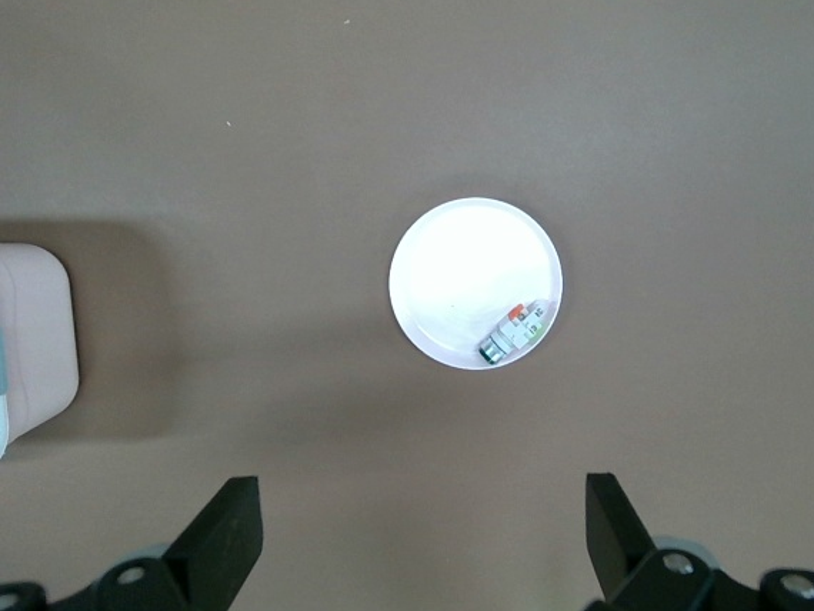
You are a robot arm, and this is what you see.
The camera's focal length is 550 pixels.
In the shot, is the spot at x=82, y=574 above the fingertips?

no

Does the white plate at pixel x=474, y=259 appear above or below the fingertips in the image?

above

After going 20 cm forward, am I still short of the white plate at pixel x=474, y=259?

yes

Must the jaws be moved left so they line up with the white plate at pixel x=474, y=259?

no

